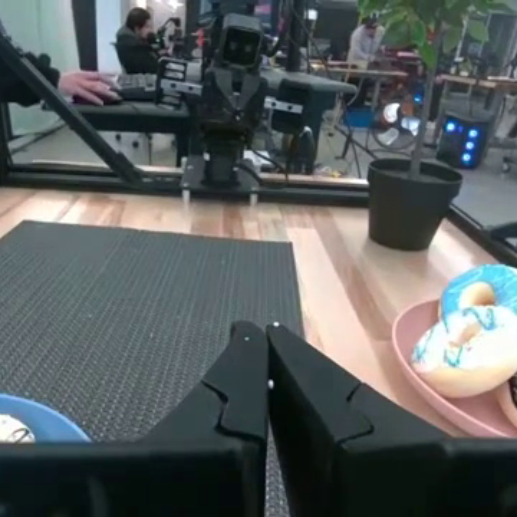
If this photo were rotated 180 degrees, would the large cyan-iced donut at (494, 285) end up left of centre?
yes
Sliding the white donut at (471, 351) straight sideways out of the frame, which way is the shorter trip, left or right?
right
